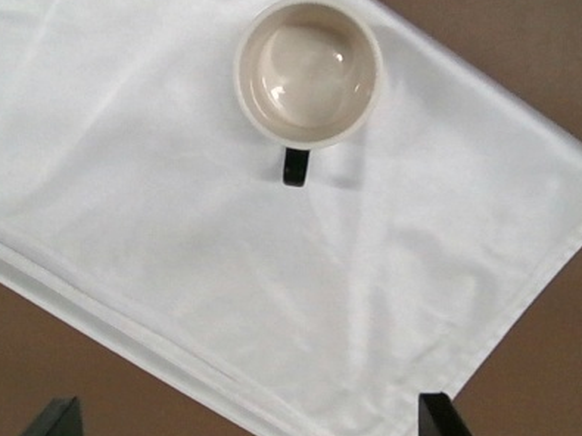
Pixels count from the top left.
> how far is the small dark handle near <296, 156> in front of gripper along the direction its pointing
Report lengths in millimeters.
Approx. 256 mm
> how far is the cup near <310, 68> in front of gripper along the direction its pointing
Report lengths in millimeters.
Approx. 291 mm
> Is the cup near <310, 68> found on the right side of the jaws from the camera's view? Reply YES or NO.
YES
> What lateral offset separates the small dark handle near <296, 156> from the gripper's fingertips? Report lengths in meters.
0.019 m right
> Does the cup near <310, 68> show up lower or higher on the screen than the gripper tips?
Higher
